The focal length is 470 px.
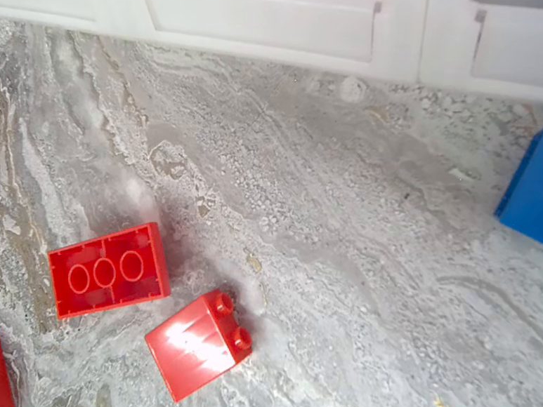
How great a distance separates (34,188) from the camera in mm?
263

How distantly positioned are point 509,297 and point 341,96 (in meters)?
0.096

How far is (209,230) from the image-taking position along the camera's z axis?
0.733 feet

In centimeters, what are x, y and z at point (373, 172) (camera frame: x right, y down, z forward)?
(4.1, -1.2, 19.5)

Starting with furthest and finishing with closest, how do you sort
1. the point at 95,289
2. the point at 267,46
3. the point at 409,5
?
the point at 95,289, the point at 267,46, the point at 409,5

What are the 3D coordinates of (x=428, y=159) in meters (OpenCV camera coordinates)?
(0.061, -0.016, 0.188)

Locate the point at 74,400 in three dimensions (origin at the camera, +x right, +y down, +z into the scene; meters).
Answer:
(-0.108, 0.100, 0.256)

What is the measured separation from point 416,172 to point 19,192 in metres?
0.219

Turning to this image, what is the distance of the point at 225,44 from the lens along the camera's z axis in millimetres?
181

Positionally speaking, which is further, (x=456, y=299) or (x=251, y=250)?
(x=251, y=250)

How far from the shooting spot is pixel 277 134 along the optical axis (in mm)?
210

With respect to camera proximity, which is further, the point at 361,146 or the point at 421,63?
the point at 361,146

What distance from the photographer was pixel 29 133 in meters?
0.264

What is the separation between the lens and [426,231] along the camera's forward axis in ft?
0.619

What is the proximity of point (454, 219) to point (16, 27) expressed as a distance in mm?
255

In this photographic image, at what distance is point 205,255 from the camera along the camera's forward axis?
22.5 centimetres

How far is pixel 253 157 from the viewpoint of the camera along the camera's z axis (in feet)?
0.703

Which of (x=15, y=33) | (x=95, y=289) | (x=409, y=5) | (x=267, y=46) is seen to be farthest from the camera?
(x=15, y=33)

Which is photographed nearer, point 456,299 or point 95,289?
point 456,299

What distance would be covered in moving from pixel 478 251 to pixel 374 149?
53 millimetres

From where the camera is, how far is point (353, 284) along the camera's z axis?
0.655ft

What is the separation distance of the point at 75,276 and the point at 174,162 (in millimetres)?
71

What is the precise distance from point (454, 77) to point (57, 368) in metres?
0.241
